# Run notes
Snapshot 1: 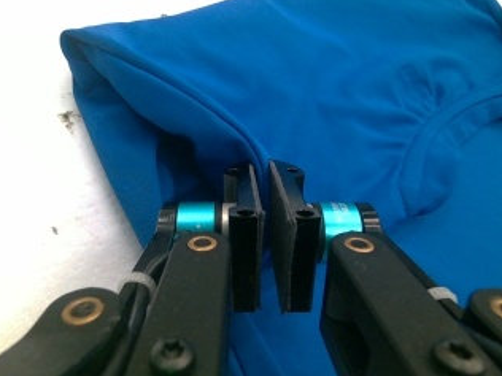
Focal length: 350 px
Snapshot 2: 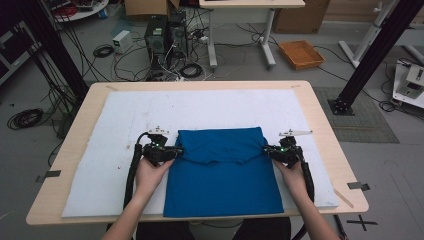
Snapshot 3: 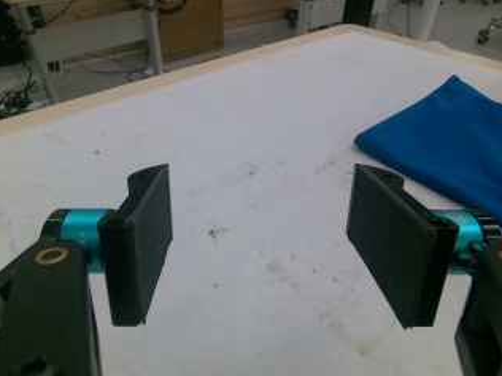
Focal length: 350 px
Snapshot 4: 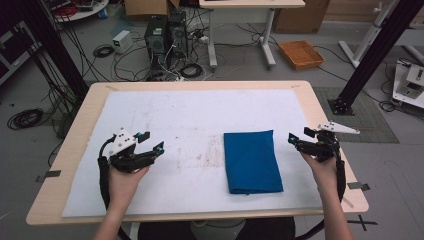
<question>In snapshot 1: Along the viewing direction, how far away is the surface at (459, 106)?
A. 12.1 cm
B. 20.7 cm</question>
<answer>B. 20.7 cm</answer>
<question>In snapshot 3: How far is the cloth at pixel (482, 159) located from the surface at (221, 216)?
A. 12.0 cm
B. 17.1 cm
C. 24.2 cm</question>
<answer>C. 24.2 cm</answer>
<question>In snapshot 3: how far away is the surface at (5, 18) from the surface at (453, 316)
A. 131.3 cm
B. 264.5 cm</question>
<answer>B. 264.5 cm</answer>
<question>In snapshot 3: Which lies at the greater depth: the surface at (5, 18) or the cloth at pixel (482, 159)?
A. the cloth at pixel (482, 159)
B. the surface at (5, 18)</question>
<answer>B. the surface at (5, 18)</answer>
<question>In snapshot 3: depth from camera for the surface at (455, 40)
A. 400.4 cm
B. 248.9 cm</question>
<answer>B. 248.9 cm</answer>
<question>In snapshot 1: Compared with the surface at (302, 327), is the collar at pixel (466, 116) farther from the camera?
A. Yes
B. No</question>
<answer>A. Yes</answer>
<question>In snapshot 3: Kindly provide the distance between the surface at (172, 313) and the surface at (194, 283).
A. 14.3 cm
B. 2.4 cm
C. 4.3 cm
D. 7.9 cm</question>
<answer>B. 2.4 cm</answer>
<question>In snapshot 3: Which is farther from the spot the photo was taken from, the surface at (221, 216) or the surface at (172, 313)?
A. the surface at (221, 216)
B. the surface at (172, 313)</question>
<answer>A. the surface at (221, 216)</answer>
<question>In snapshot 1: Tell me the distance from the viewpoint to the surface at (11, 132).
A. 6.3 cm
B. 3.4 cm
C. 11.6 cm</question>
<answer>C. 11.6 cm</answer>
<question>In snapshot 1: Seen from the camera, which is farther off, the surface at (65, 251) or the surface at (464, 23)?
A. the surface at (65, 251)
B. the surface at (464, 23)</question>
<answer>B. the surface at (464, 23)</answer>
